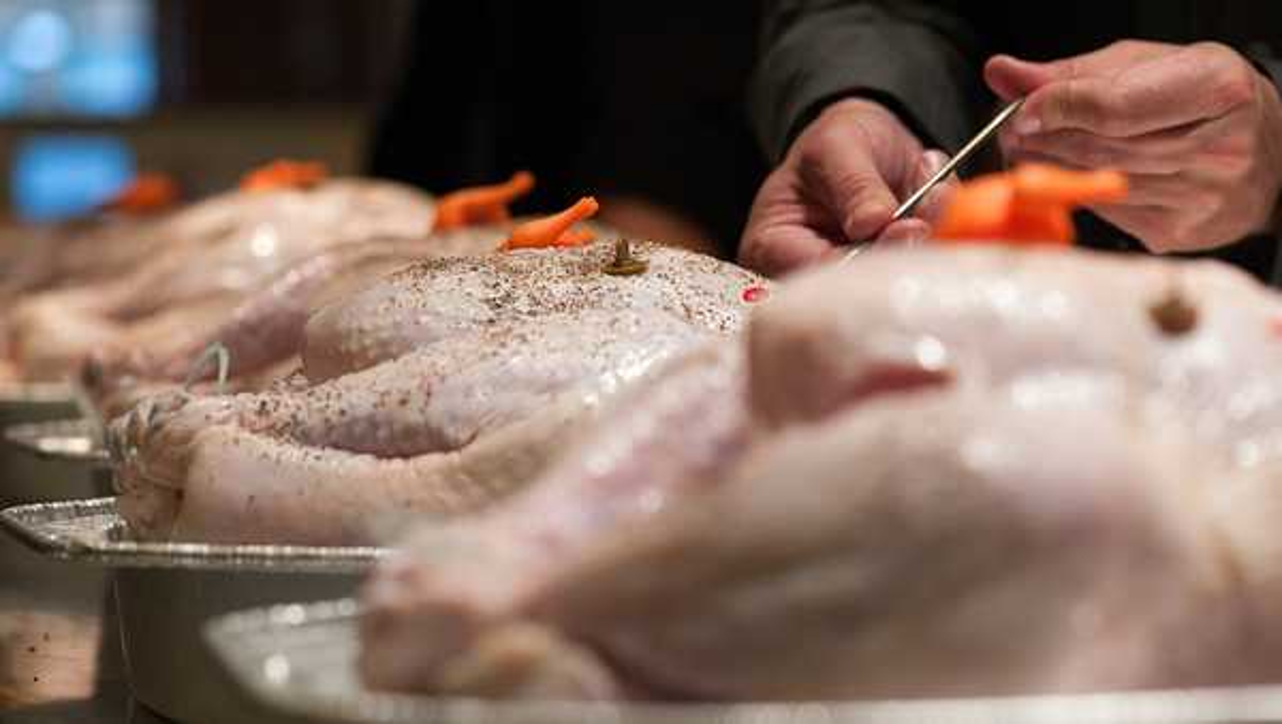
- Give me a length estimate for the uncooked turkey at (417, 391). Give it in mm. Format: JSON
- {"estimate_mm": 352}
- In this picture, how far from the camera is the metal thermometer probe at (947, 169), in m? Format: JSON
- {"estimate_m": 1.934}
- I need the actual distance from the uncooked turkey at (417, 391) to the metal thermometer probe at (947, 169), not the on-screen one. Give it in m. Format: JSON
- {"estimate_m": 0.357}
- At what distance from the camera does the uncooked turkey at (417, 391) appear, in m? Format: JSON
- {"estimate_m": 1.769}
